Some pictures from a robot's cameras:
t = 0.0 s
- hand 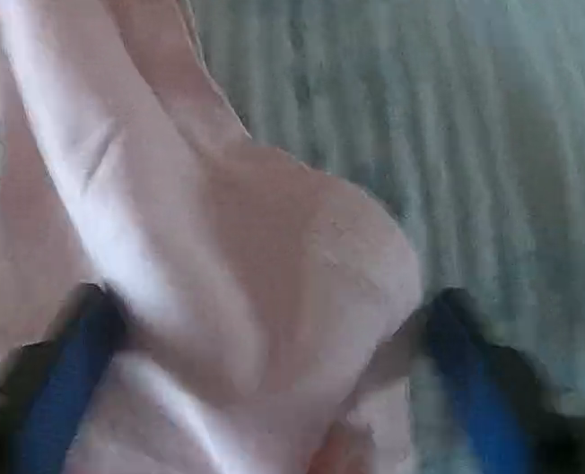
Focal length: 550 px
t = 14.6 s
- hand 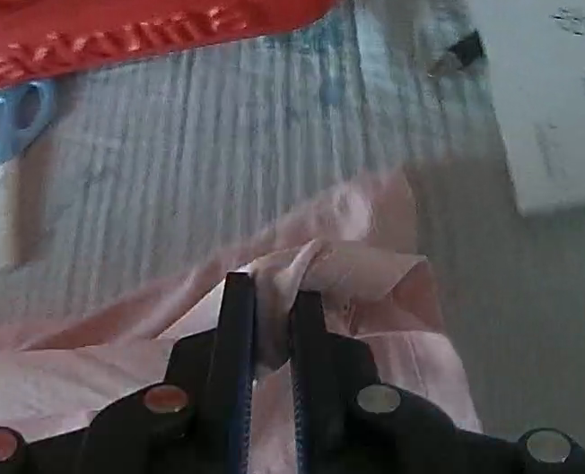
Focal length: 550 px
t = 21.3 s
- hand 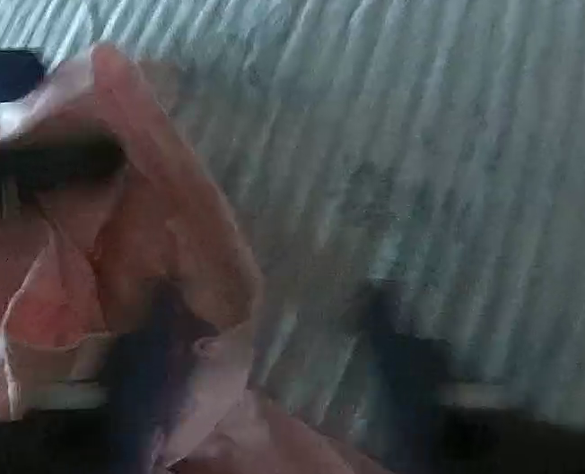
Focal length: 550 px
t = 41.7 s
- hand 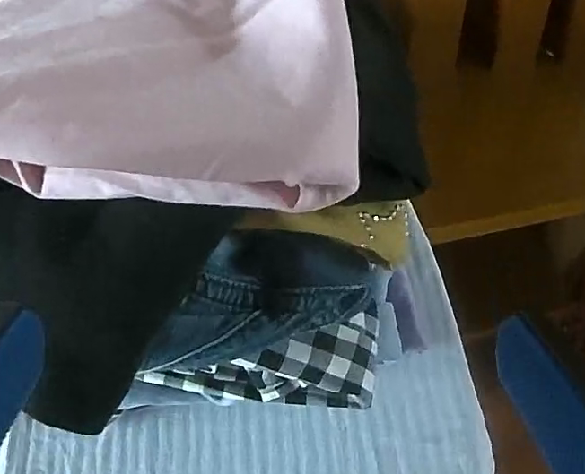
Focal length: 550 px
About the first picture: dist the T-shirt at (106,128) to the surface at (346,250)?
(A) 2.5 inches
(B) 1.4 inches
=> A
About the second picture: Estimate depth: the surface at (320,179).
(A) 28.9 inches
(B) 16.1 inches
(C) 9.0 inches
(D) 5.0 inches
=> C
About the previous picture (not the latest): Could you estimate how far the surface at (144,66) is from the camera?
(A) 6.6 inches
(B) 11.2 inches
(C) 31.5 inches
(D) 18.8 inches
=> A
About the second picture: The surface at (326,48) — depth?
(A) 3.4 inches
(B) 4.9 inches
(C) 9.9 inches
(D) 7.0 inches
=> C
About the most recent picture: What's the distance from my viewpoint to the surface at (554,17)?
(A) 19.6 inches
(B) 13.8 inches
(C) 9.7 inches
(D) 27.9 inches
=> D
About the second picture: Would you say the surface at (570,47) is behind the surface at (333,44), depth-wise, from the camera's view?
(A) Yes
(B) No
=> B
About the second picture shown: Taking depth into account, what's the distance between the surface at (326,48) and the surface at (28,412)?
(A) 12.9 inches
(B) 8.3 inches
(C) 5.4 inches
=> B
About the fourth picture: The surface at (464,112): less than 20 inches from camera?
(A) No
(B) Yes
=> A
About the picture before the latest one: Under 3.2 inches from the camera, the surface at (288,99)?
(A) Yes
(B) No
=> B
